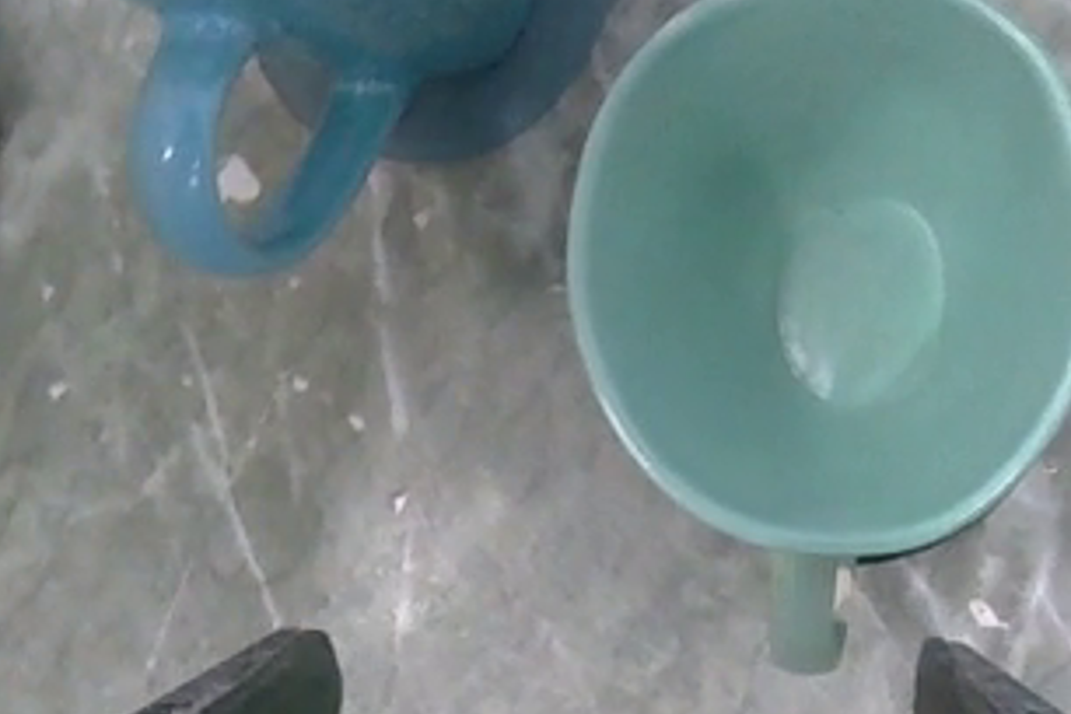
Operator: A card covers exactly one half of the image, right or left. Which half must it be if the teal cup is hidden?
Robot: Right.
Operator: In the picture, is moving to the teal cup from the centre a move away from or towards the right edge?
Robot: Towards.
